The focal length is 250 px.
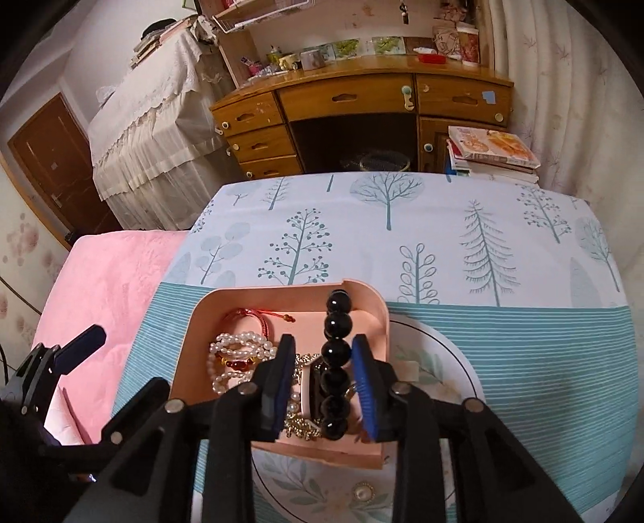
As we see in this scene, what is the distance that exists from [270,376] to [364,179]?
307mm

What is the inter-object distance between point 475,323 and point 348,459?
0.503ft

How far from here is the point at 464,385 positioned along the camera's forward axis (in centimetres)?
16.0

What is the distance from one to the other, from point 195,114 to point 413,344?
4.135ft

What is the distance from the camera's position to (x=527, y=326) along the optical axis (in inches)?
6.52

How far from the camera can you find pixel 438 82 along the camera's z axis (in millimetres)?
533

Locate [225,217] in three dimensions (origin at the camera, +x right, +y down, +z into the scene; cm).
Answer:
(-15.5, -9.5, 36.1)

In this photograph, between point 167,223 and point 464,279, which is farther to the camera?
point 167,223

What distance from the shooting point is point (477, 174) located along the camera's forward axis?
51.8cm

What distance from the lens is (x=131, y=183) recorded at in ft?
3.866

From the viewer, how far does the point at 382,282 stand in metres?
0.233

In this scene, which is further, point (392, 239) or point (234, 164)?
point (234, 164)

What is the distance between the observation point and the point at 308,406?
15.7 cm

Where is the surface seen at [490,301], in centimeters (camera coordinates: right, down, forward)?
(15.7, 2.3, 19.0)

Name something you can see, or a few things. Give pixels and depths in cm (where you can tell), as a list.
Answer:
- black bead bracelet (335, 364)
- pink tray (193, 322): 20.8 cm

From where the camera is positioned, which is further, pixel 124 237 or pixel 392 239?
pixel 124 237

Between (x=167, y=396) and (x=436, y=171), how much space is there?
1021 millimetres

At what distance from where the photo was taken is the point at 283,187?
1.193 feet
